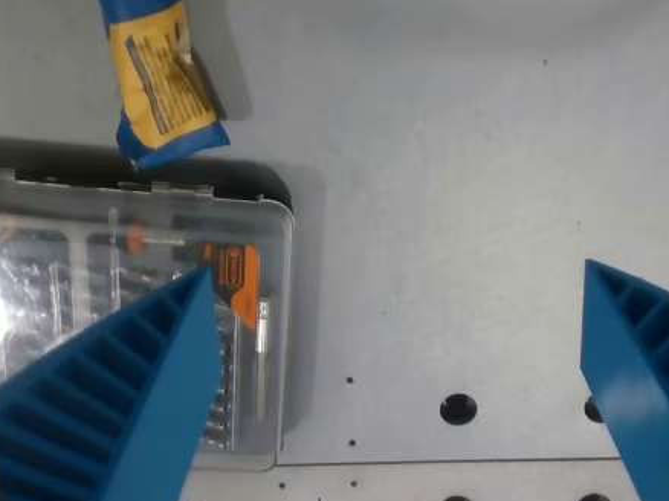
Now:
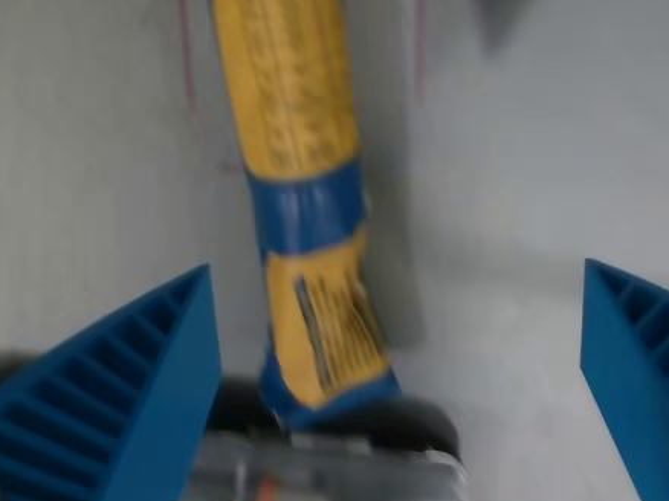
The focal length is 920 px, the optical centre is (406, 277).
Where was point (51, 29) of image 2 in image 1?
out of view
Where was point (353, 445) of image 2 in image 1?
[201, 191]
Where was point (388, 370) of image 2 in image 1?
[216, 123]
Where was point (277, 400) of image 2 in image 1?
[130, 149]
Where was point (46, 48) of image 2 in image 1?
out of view
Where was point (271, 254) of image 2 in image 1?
[111, 26]
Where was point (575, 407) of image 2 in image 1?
[374, 161]
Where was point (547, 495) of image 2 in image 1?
[363, 239]
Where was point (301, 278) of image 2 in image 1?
[130, 38]
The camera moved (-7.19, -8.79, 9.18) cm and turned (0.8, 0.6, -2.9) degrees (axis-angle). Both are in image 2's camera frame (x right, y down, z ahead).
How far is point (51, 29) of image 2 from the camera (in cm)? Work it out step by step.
Match in image 1: out of view, so can't triangulate
Depth by eye: about 25.7 cm
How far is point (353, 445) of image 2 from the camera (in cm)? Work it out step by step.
Match in image 1: (201, 191)
Lens distortion: small
Corrected for the turn = (201, 191) rotated by (-0.8, -0.6, 2.9) degrees = (195, 193)
Shift in y = 193 - 445 = -252 px
Pixels from centre = 193 - 277 = -84 px
Depth = (focal length * move down - pixels from centre * move ahead) / shift = (920 * (-8.79) - (-84) * 9.18) / (-252) = (-8086.8 - (-771.12)) / (-252) = -7315.68 / (-252) = 29.0 cm
